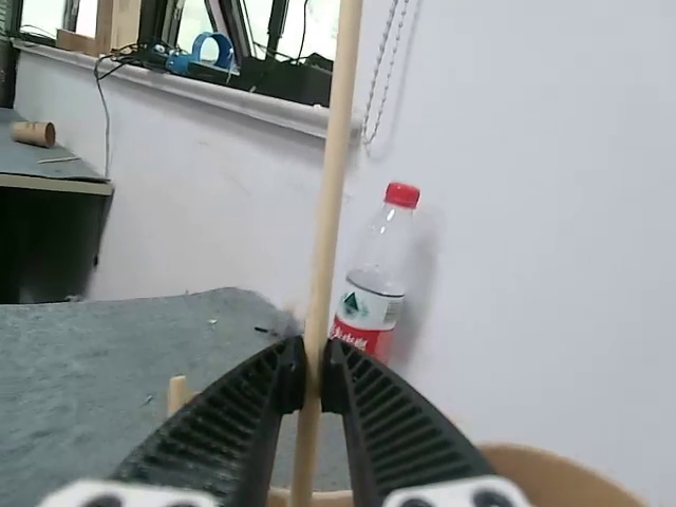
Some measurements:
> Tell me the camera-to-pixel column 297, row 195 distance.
27.4 inches
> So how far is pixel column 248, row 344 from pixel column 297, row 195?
9.1 inches
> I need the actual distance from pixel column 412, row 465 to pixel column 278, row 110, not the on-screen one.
26.2 inches
